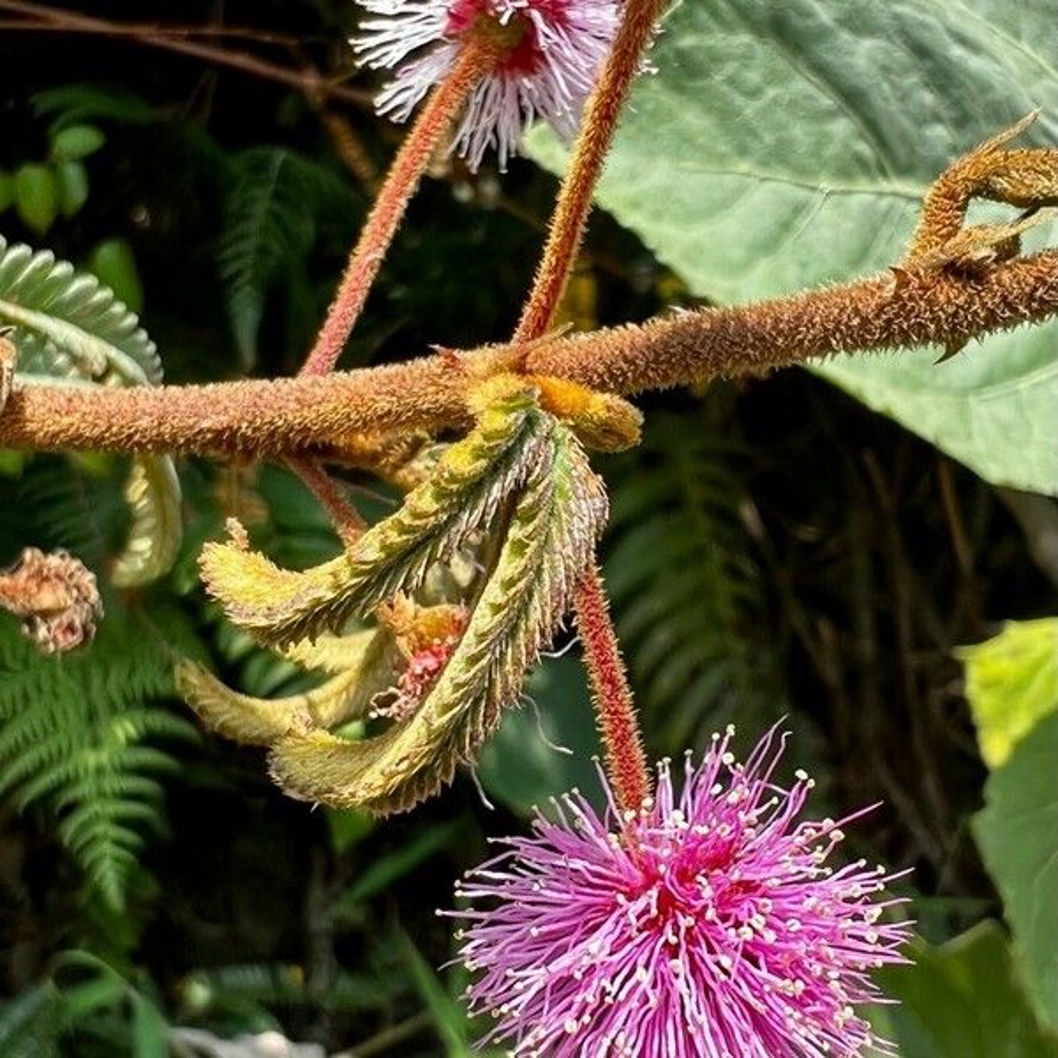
Q1. Which is the closer of the two, the flower stalk at pixel <397, 196> or the curled leaf at pixel <480, 653>?
A1. the curled leaf

